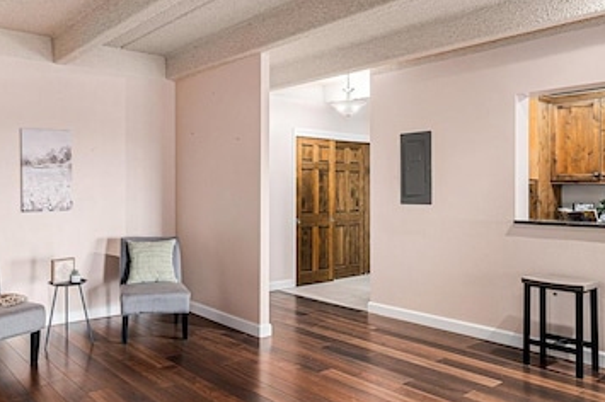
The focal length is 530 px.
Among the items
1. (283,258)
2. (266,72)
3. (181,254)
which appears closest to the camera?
(266,72)

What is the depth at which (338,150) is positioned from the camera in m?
8.07

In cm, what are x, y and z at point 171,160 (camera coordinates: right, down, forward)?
(-152, -46, 592)

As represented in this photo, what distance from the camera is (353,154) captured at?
328 inches

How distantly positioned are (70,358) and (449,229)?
3569 mm

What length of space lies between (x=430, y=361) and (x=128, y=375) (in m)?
2.32

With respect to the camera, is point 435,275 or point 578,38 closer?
point 578,38

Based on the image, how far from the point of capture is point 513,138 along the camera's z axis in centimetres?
485

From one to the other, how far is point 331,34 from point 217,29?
1069mm

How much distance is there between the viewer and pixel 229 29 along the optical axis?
15.9 ft

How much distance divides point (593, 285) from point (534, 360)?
29.3 inches

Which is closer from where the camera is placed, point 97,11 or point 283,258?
point 97,11

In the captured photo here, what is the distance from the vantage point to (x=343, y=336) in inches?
199

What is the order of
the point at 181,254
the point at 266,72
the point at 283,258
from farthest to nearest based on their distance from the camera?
the point at 283,258 > the point at 181,254 > the point at 266,72

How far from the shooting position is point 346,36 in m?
4.93

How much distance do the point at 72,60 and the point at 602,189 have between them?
5.81 m

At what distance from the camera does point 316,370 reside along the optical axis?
410cm

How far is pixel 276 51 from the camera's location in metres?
5.22

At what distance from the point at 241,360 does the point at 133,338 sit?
1117 millimetres

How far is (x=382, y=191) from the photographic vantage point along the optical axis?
19.1ft

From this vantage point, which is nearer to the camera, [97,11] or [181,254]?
[97,11]

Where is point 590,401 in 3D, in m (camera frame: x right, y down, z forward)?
(1.80, 1.26, 3.77)

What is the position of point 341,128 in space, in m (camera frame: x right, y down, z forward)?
(0.55, -1.10, 8.08)
